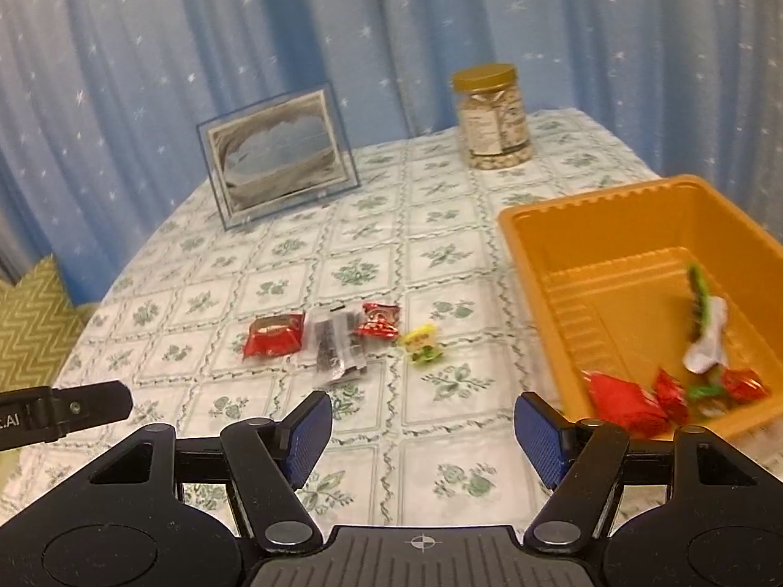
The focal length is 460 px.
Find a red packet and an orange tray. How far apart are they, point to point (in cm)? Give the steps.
Red packet: pixel (275, 336), depth: about 41.0 cm
Orange tray: pixel (601, 261), depth: about 41.8 cm
Gap across the image: about 31.6 cm
Depth gap = 41.8 - 41.0 = 0.8 cm
Distance = sqrt(gap across the image^2 + depth gap^2) = sqrt(31.6^2 + 0.8^2) = 31.6 cm
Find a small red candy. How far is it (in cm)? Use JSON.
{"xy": [622, 402], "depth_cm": 24.7}
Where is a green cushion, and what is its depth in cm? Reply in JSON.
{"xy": [50, 327], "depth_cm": 82.3}
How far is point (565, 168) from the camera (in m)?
0.596
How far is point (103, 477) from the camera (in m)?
0.064
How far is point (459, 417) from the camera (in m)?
0.320
